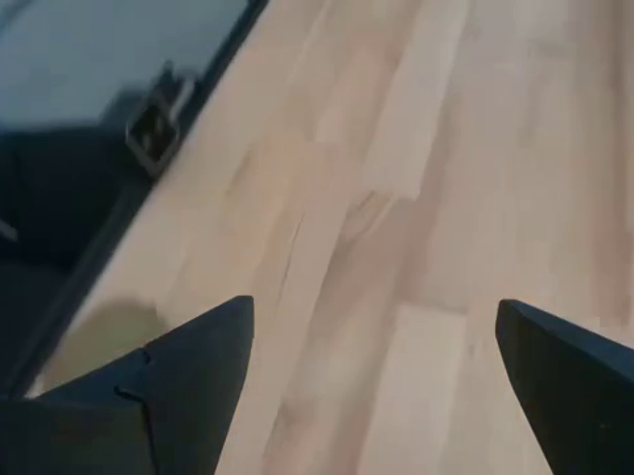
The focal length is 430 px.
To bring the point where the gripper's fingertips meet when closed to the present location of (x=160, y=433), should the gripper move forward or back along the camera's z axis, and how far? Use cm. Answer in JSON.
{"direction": "back", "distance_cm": 4.4}

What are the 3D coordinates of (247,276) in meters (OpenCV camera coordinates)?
(-0.045, 0.026, 0.287)

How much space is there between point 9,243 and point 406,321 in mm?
291

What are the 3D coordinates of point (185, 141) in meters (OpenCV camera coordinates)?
(-0.106, -0.078, 0.354)

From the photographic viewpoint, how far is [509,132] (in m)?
0.322

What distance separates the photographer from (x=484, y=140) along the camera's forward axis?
32.1 centimetres

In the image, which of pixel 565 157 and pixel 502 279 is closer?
pixel 502 279

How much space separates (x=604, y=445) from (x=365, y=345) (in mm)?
192

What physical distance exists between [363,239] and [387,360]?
83 mm

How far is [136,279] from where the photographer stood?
0.971ft

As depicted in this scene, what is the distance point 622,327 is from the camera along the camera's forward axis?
24.0cm

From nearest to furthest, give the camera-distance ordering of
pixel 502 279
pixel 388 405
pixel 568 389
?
pixel 568 389 → pixel 388 405 → pixel 502 279

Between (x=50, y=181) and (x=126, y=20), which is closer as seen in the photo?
(x=50, y=181)

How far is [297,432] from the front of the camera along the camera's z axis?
236mm

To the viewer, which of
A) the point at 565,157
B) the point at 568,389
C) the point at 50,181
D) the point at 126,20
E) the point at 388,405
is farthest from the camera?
the point at 126,20

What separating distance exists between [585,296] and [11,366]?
14.13 inches

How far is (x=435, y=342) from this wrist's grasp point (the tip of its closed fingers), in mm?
158

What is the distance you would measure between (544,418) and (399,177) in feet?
0.802

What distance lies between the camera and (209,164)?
0.339 m

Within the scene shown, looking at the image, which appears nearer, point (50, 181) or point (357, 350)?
point (357, 350)

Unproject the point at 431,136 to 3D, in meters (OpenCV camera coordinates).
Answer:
(0.089, -0.079, 0.328)

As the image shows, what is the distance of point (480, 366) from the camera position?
240mm

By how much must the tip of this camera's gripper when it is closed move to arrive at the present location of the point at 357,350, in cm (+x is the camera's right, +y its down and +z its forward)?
(0.7, 4.8, 14.6)

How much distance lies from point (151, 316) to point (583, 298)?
272 millimetres

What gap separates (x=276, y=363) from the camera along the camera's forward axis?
0.839 ft

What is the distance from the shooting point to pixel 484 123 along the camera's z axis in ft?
1.079

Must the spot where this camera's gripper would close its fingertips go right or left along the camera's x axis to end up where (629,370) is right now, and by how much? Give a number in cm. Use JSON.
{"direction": "right", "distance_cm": 3.3}
